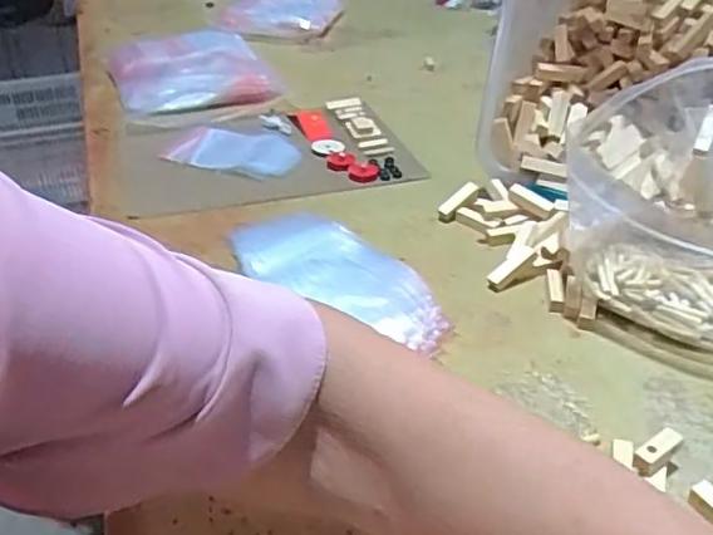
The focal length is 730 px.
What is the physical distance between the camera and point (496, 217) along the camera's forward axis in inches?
24.37

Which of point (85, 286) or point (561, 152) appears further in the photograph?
point (561, 152)

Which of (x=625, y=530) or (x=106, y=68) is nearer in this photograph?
(x=625, y=530)

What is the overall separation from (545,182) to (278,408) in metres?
0.410

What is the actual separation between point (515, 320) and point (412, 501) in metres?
0.268

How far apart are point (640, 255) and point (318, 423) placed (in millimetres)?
349

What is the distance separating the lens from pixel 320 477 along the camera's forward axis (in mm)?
294

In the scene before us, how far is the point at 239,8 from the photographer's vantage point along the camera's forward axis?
1.152 metres

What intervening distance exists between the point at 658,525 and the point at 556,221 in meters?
0.361

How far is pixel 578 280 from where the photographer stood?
532 millimetres

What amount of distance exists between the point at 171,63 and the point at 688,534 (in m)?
0.778

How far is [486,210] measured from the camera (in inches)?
24.71

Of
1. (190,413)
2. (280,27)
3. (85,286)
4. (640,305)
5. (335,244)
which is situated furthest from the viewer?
(280,27)

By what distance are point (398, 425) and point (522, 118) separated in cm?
43.6

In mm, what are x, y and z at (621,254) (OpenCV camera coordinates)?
(199, -10, 544)

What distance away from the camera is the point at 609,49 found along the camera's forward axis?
2.222 feet

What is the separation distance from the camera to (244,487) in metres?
0.308

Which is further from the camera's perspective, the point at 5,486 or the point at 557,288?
the point at 557,288

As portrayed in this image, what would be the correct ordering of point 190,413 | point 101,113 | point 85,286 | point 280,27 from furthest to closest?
1. point 280,27
2. point 101,113
3. point 190,413
4. point 85,286

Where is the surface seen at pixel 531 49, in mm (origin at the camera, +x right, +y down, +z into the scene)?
(162, -201, 671)

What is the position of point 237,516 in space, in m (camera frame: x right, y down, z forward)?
(-0.061, 0.128, 0.372)

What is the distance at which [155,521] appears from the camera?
36.3 centimetres

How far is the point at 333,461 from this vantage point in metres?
0.291
